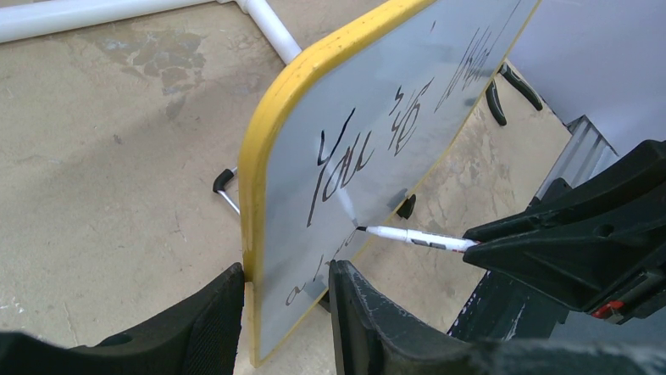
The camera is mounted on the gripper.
Prompt: If I nudge the marker seen at (442, 242) horizontally to increase its separation from the gripper, does it move left or right?
a: left
b: right
Response: b

Prompt: Assuming grippers parked at each side edge of the image and the closer one picks things up, will the right gripper pick up the marker seen at (442, 242)?
a: yes
b: no
Response: a

